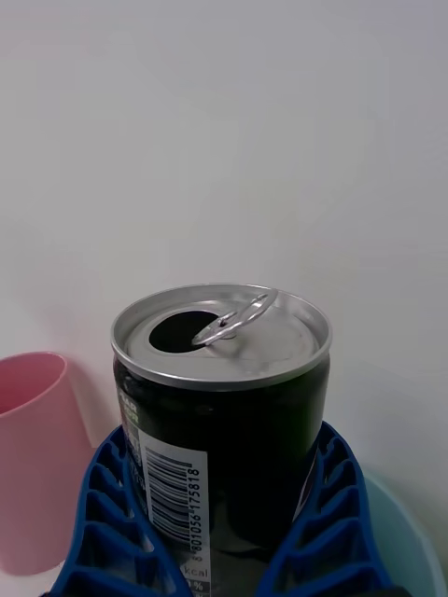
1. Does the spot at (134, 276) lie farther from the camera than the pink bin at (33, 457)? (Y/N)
N
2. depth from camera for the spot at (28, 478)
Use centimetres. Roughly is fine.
40 centimetres.
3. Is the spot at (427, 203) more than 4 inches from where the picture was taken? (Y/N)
Y
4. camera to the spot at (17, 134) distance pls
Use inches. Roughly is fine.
Looks like 14 inches.
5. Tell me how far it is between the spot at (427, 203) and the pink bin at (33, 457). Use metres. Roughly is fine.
That's roughly 0.44 metres.
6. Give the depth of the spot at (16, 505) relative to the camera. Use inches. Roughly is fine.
It's about 16 inches away.
